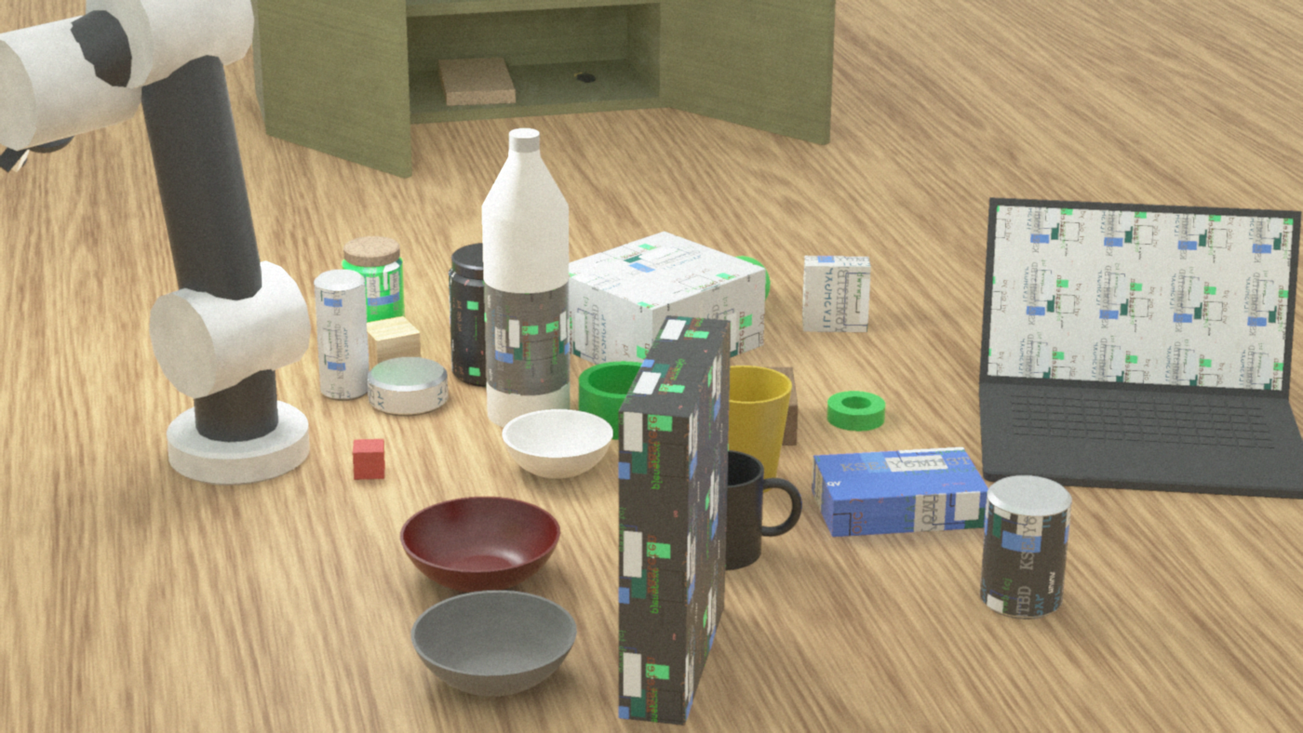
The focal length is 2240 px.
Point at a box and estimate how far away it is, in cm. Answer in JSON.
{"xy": [836, 294], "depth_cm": 257.4}
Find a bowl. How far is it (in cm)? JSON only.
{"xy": [557, 442], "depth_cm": 229.6}
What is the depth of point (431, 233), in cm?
288.4
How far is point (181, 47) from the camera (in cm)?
209.8
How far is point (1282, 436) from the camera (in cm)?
231.7
